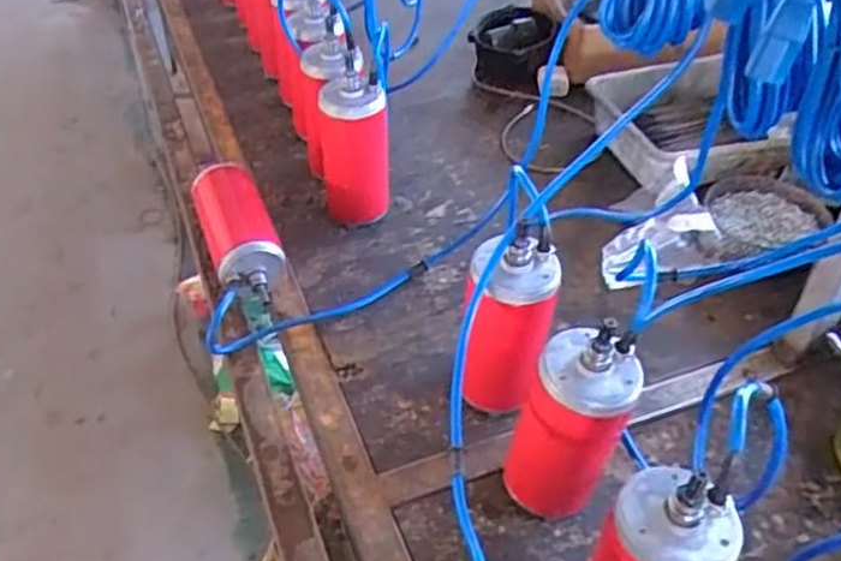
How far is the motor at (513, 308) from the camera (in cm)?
66.6
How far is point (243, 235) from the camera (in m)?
0.84
